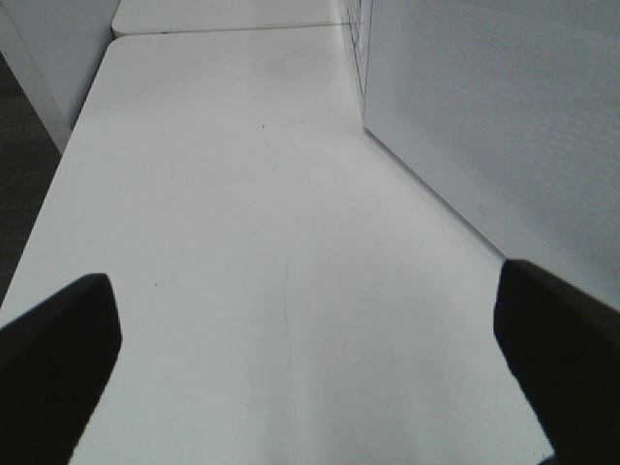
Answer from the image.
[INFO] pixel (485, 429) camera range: 339 millimetres
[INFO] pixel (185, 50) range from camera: 672 millimetres
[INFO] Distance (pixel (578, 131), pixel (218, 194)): 326 millimetres
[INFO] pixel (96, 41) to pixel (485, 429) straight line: 654 millimetres
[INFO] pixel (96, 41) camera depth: 663 millimetres
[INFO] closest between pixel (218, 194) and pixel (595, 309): pixel (595, 309)
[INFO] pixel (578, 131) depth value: 306 millimetres
